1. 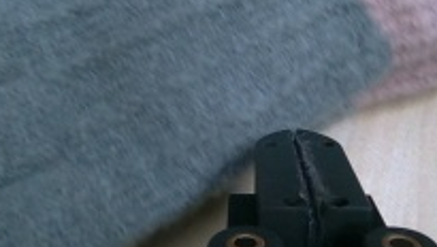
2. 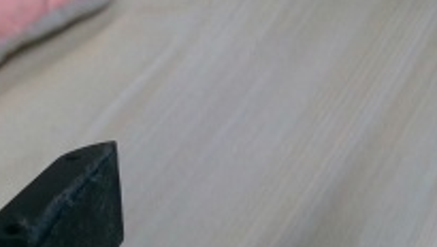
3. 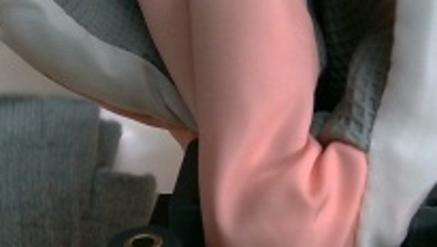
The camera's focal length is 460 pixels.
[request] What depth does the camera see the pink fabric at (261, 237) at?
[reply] 69 millimeters
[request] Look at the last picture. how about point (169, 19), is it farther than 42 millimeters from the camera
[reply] yep
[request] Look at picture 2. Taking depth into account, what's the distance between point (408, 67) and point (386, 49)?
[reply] 12 millimeters
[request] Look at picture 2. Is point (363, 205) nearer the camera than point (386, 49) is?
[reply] yep
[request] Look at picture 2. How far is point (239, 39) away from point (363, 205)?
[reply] 90 millimeters
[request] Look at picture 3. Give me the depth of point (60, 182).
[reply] 213 millimeters
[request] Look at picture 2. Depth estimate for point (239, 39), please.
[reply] 204 millimeters
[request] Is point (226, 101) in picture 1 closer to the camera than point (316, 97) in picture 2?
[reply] yep
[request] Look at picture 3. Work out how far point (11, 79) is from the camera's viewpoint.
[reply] 237 millimeters
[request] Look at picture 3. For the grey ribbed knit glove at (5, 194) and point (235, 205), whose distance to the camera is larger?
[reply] the grey ribbed knit glove at (5, 194)
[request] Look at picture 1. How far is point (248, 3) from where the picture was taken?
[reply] 115 millimeters
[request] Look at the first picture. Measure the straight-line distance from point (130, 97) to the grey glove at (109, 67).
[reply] 9 millimeters
